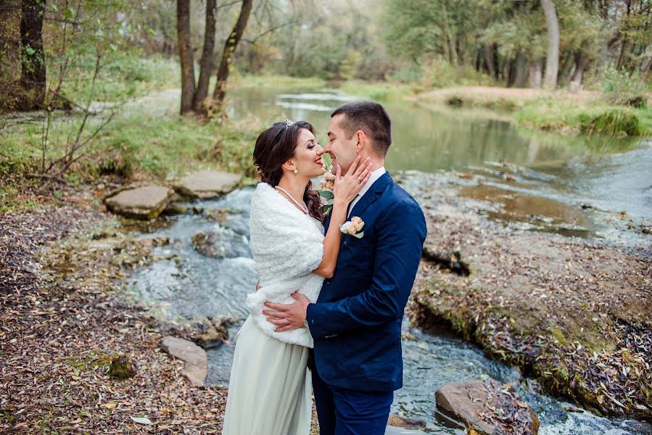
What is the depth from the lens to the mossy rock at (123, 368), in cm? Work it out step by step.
Edges: (108, 370), (135, 370)
Physical span across the line of sight ≈ 21.5 cm
Apparent span = 135 − 108 = 27 px
Focal length ≈ 480 px
Depth = focal length × physical span / apparent span = 480 × 21.5 / 27 = 382.2 cm
